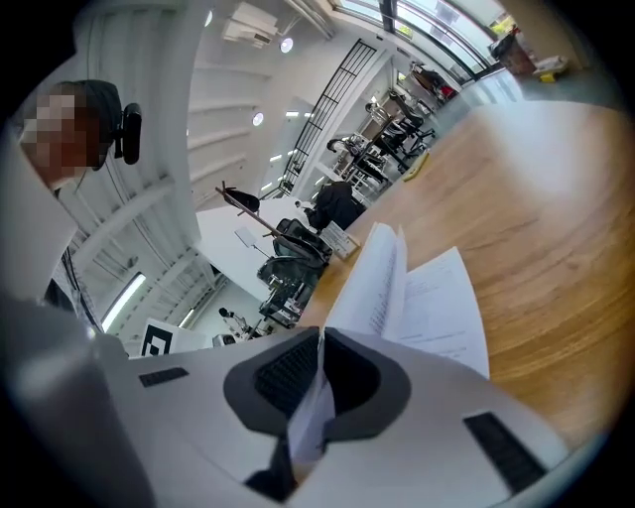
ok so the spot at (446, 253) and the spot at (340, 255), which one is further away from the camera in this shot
spot at (340, 255)
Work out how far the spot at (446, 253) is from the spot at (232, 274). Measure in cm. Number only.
340.2
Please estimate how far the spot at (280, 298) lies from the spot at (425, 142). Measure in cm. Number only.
336.1
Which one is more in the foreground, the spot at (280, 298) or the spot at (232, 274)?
spot at (280, 298)
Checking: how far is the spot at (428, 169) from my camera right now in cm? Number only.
40.9
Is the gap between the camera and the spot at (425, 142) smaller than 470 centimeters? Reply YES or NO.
YES
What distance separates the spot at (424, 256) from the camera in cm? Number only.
22.9
